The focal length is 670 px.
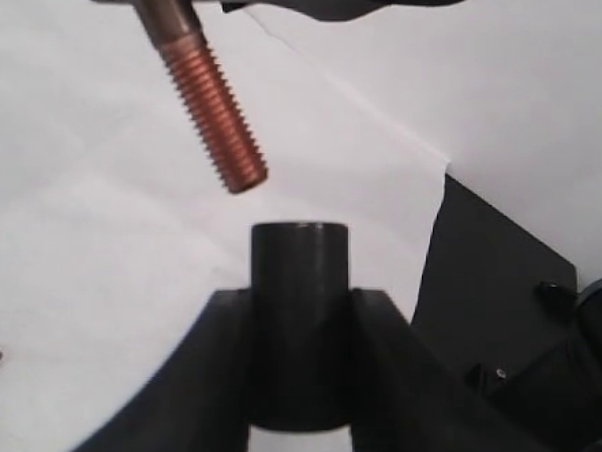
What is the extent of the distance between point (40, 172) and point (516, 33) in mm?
483

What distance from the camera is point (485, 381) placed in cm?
55.8

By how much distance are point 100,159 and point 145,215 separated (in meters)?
0.058

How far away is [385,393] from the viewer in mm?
86

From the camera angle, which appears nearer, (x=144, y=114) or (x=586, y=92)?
(x=144, y=114)

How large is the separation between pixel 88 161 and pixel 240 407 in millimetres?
428

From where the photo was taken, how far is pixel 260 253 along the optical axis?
0.116 metres

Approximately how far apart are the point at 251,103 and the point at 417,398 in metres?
0.604

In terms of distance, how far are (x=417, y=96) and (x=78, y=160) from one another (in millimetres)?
406

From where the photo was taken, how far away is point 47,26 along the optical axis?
1.886ft

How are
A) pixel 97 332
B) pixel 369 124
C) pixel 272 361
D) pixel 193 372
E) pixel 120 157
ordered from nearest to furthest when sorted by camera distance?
pixel 193 372 < pixel 272 361 < pixel 97 332 < pixel 120 157 < pixel 369 124

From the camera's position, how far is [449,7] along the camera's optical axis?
2.270 ft

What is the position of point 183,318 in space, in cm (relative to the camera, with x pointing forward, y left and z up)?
(45.1, 7.7, -6.1)

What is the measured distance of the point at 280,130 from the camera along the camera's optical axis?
660mm

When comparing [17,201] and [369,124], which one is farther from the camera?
[369,124]

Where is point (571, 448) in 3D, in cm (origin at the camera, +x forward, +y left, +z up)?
(50.2, -19.0, -15.6)

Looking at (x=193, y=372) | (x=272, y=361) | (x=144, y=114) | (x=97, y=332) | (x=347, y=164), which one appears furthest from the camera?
(x=347, y=164)

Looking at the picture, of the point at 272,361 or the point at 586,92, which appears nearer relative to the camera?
the point at 272,361

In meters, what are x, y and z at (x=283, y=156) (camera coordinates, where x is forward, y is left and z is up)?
(0.633, 0.017, 0.066)

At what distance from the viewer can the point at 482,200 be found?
788mm

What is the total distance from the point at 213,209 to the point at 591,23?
0.414 metres

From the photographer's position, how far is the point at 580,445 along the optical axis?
49.9 centimetres

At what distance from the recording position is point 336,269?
115mm
